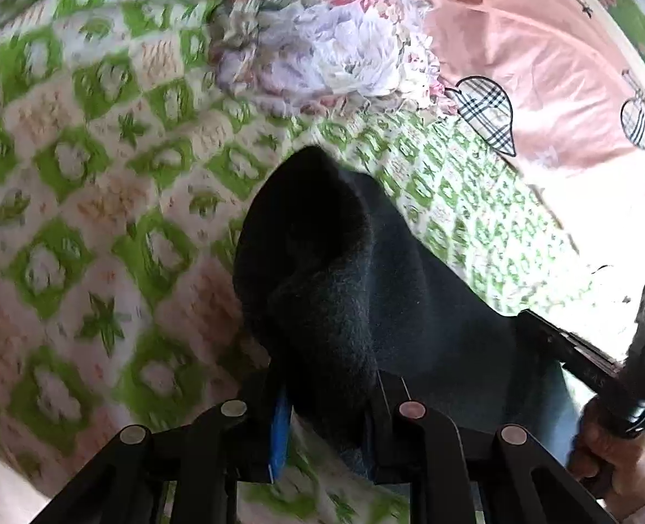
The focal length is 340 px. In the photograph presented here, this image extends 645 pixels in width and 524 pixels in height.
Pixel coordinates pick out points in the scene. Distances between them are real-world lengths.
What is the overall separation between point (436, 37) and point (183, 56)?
0.54m

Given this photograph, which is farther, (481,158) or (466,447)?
(481,158)

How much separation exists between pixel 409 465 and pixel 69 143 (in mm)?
229

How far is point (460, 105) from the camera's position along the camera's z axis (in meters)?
0.58

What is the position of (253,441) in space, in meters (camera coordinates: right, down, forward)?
(-0.016, 0.042, 0.070)

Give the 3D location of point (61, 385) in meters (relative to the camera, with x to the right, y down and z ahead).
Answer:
(-0.120, 0.057, 0.113)

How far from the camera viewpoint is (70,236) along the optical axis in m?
0.14

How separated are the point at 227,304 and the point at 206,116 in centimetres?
15.3

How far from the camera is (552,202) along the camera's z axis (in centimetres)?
61.3

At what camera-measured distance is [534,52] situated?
455 mm

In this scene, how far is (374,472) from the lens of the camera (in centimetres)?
6.4

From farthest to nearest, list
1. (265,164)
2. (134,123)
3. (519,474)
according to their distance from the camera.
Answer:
1. (265,164)
2. (134,123)
3. (519,474)

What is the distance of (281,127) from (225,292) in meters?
0.18

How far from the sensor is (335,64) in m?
0.33

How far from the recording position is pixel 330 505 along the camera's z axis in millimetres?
158

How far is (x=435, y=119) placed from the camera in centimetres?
53.8

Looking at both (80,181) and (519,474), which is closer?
(519,474)

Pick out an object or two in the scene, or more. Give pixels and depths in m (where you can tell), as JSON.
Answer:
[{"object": "green-and-white patterned bedsheet", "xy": [73, 197], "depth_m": 0.150}, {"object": "black pants", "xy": [357, 284]}]
